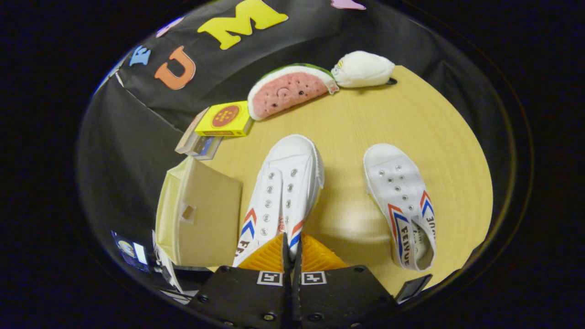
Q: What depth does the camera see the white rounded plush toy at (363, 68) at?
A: 10.6 in.
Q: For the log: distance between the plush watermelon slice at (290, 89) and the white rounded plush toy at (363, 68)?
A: 8.9 in.
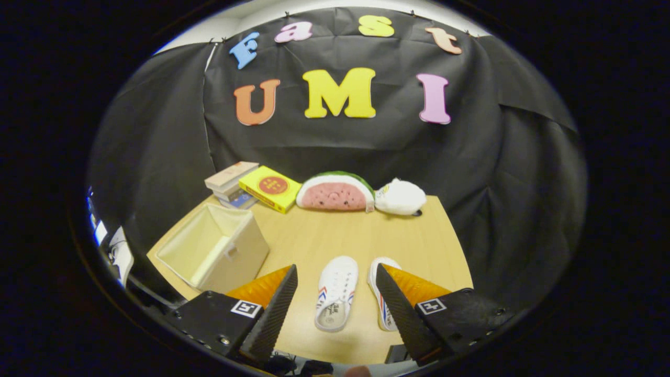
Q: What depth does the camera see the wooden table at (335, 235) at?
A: 20.5 in.
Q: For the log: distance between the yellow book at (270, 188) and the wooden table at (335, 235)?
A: 14.3 in.
